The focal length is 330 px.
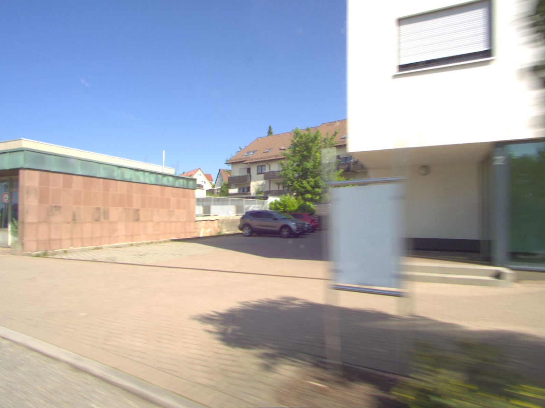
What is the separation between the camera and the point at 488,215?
815 cm

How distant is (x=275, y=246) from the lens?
14773mm

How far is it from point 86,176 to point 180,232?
6009 mm

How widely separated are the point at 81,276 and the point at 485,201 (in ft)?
31.5

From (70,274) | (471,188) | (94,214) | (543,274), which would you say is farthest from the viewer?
(94,214)

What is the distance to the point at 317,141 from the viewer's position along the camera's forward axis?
32607 millimetres

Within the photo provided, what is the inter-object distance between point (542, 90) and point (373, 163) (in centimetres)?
715

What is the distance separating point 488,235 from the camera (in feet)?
29.2

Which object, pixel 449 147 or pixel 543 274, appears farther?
pixel 449 147

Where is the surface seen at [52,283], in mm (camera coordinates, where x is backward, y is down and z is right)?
(-7018, 1586, -4561)

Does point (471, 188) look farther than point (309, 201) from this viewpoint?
No

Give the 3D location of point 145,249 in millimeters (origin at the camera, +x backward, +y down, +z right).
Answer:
(-13400, 1732, -5053)

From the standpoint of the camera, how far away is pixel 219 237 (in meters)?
19.9

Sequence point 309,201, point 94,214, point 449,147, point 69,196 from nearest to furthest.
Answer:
point 449,147 → point 69,196 → point 94,214 → point 309,201

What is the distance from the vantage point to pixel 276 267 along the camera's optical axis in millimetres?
8787

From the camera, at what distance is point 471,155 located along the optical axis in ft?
26.3

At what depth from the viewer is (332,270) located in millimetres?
8353

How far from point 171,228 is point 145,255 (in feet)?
21.1

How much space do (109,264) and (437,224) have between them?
9.40m

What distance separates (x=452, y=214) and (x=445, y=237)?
0.67m

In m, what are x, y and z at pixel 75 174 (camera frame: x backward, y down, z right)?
(-13.08, -1.08, -7.59)

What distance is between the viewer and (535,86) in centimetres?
232

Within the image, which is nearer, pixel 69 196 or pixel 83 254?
pixel 83 254
